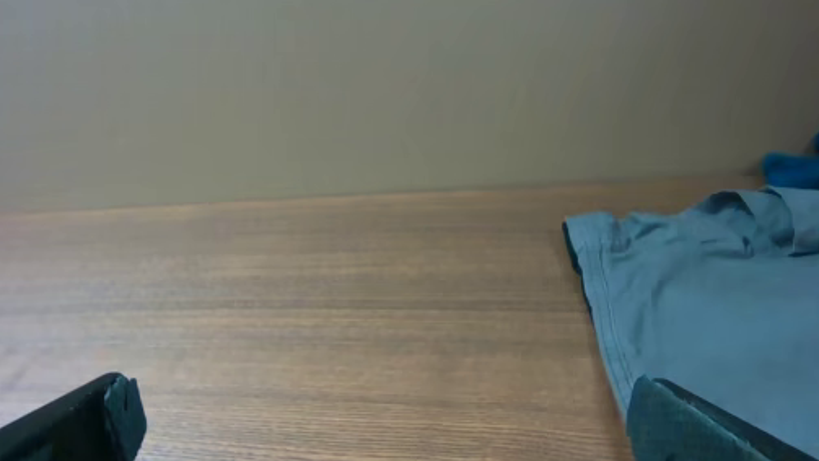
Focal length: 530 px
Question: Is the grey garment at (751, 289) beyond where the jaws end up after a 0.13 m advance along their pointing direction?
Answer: yes

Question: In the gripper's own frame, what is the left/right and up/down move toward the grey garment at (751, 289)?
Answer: 0.263 m right and 0.141 m down

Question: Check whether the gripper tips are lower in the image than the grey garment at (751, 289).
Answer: yes

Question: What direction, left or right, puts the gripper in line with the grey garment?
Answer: right

